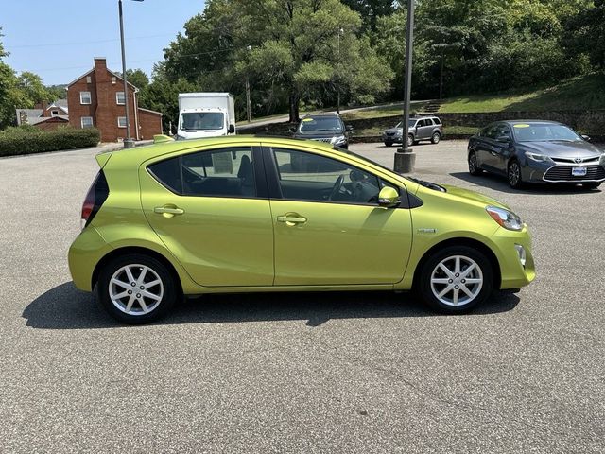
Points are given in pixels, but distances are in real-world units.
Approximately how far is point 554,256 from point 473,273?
2.46 meters

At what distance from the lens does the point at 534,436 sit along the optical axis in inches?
115

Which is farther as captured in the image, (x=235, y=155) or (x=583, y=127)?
(x=583, y=127)

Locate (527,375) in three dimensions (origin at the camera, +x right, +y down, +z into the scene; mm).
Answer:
(1531, 1015, 3576)

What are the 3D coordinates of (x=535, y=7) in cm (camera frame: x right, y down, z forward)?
(2040, -1924, 4591)

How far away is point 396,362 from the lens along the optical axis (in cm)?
379

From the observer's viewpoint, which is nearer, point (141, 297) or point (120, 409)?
point (120, 409)

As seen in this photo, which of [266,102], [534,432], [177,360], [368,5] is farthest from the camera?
[368,5]

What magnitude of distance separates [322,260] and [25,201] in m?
9.77

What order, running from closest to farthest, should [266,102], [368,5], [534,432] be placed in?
[534,432] → [266,102] → [368,5]

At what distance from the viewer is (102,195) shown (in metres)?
4.54

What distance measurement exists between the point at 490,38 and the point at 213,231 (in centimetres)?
4565

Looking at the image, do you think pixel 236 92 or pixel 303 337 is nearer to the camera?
pixel 303 337

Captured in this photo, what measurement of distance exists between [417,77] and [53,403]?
4844cm

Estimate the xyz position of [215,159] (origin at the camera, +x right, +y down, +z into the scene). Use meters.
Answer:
(-0.77, -0.59, 4.61)

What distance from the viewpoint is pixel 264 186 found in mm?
4559

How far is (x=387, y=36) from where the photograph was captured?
164 ft

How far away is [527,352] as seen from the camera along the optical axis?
12.9ft

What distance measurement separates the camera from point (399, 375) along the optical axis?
3602 millimetres

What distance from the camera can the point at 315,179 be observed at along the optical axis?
15.5 ft

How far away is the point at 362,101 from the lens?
130ft

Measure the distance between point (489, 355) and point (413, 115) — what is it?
3469 centimetres

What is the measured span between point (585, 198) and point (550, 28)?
129 ft
